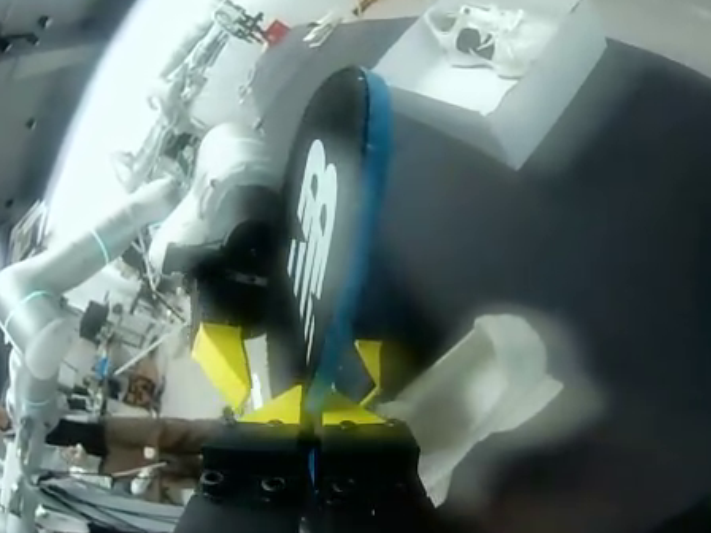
Seen from the camera, the white cardboard box seen at x=534, y=86 lies at a depth of thirty-three centimetres.
Between the white cardboard box seen at x=534, y=86 and pixel x=508, y=84, the distance is fourteen centimetres.
Going straight from pixel x=234, y=102 to pixel x=446, y=500 covers four hundred sixty centimetres.
From the camera, pixel x=234, y=102 is more distant than pixel x=446, y=500 by three hundred fifty-four centimetres.
The distance from the camera to pixel x=486, y=291 is thirty-seven centimetres.
